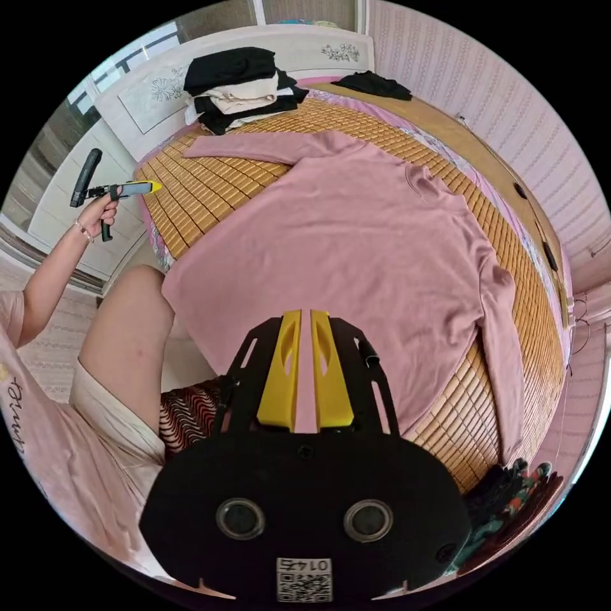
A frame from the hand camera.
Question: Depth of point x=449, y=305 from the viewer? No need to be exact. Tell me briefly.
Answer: Somewhere near 26 centimeters.

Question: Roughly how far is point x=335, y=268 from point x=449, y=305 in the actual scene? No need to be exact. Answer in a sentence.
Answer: I get 21 centimeters.

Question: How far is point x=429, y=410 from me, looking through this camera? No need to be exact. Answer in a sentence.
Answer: The camera is 22 centimeters from point x=429, y=410.

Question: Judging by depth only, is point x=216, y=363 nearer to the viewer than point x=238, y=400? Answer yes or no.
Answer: no

